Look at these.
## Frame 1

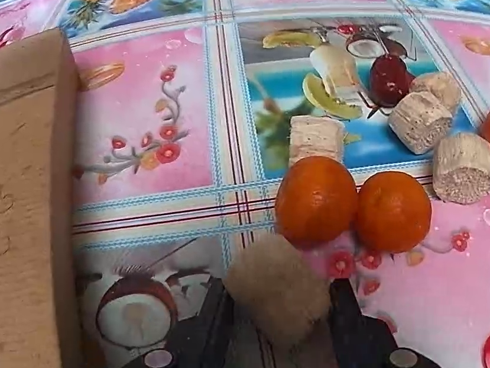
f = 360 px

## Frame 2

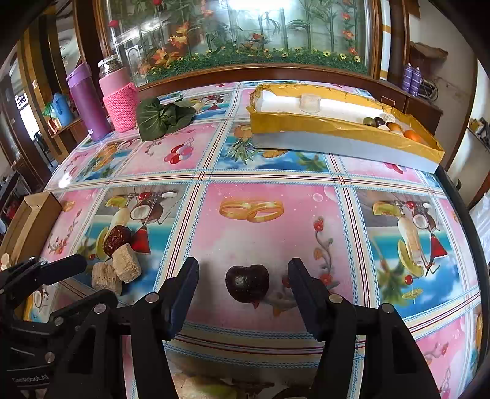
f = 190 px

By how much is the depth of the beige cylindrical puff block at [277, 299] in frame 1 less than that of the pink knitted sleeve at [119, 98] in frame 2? 17.3 centimeters
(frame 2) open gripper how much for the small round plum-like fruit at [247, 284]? 2.6 centimeters
